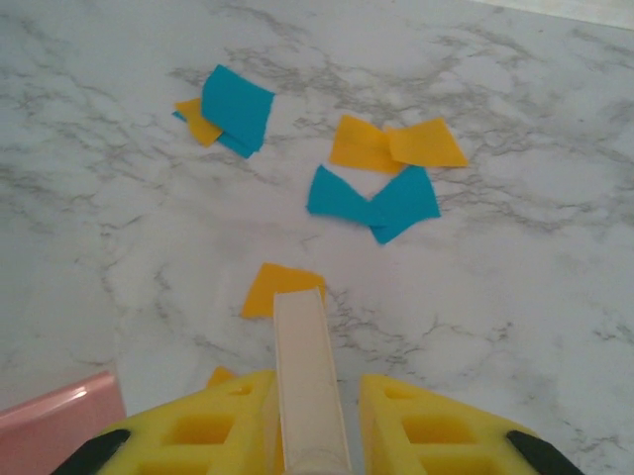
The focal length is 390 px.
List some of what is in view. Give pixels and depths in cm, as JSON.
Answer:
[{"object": "dustpan", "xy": [54, 421], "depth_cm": 22.1}, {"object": "table", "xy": [515, 297], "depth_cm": 28.3}]

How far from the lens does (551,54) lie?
390 mm

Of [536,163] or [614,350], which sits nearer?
[614,350]

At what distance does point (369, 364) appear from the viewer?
0.833 feet

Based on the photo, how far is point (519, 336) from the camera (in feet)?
0.890

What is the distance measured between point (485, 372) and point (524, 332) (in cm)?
4.3

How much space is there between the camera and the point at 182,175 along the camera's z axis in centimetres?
29.4

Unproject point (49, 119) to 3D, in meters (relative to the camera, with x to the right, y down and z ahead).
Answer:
(-0.209, -0.095, 0.301)

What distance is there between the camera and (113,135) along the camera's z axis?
0.990 ft

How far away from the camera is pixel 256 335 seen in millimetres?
254

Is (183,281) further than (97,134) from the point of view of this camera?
No

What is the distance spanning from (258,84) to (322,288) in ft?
0.618

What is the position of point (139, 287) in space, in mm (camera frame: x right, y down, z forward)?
(-118, 31, 258)

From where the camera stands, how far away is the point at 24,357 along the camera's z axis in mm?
235

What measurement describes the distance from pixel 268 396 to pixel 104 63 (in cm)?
35.2

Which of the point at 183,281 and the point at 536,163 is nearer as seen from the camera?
the point at 183,281

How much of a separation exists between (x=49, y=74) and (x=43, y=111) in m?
0.038

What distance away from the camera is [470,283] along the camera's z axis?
0.930 ft
